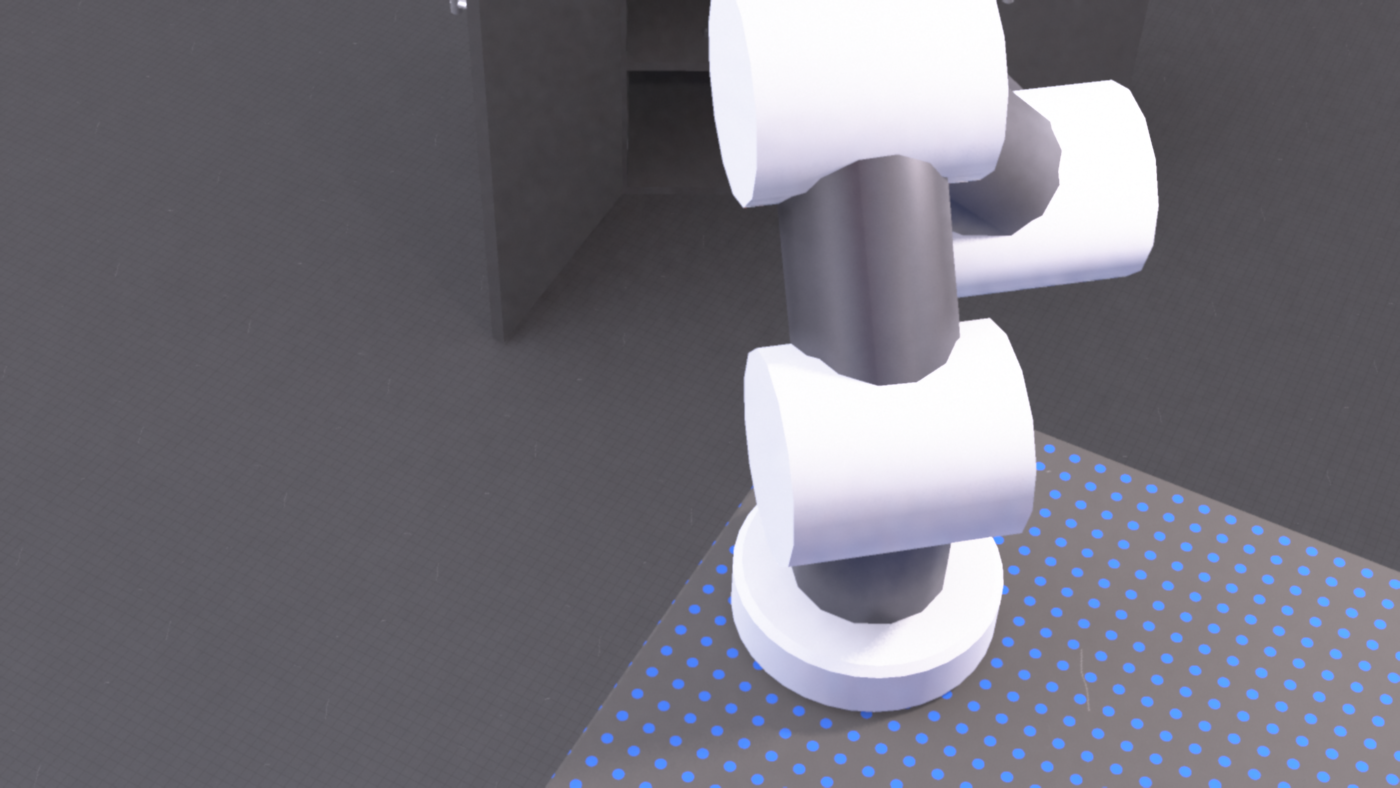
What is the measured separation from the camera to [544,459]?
1.99 metres

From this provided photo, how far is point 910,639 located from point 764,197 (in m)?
0.22

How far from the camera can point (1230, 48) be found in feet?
8.14

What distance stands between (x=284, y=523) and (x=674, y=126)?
714 millimetres

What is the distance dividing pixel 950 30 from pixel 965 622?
27.6 centimetres

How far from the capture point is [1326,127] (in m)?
2.38

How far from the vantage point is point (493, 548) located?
1.91 m

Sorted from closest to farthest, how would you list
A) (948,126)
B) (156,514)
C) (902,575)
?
1. (948,126)
2. (902,575)
3. (156,514)

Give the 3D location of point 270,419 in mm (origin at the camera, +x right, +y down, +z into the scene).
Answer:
(-440, 26, 2014)

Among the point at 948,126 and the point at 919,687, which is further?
the point at 919,687

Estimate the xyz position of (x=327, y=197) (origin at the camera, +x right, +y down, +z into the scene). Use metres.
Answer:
(-0.427, -0.225, 2.251)

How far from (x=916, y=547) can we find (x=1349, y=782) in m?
0.23

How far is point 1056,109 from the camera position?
0.94m

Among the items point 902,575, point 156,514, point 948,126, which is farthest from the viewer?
point 156,514

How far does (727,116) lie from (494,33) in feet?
3.34

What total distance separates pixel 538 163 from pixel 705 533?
421mm

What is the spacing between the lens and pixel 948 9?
2.629 ft

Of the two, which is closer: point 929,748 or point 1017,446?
point 1017,446

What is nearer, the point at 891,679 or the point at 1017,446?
the point at 1017,446

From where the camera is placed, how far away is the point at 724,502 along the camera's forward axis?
6.400ft

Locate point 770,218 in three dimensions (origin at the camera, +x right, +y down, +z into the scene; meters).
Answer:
(0.080, -0.200, 2.242)

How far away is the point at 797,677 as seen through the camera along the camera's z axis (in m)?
0.91

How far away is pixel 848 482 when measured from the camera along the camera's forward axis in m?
0.82
